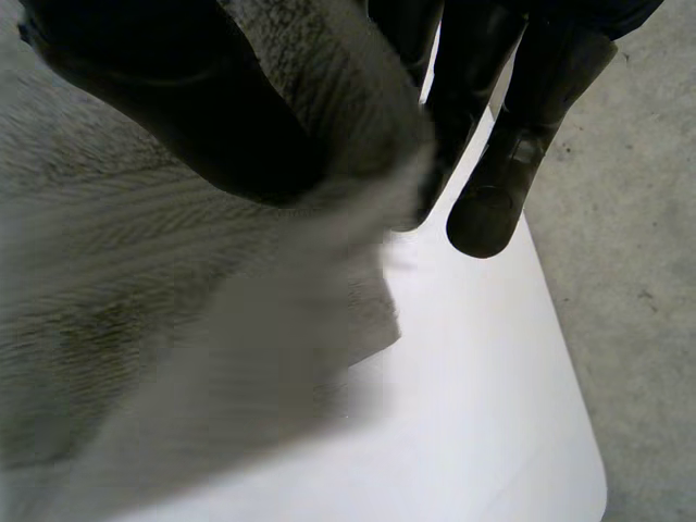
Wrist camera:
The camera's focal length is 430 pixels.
* **the spot at x=662, y=82 depth:** 48 centimetres
* **the spot at x=628, y=81 to the spot at x=642, y=131 dist:** 6 centimetres
* **the spot at x=662, y=82 to the spot at x=563, y=499 dist:** 47 centimetres
* **the spot at x=563, y=499 or the spot at x=327, y=504 nearer camera:** the spot at x=327, y=504
* **the spot at x=327, y=504–the spot at x=530, y=371 distance:** 32 centimetres
* **camera proximity the spot at x=572, y=339 vs the spot at x=530, y=371:** the spot at x=530, y=371
* **lens-to-spot at x=628, y=81 distance:** 50 centimetres
* **sensor-to-spot at x=642, y=131 distance:** 50 centimetres
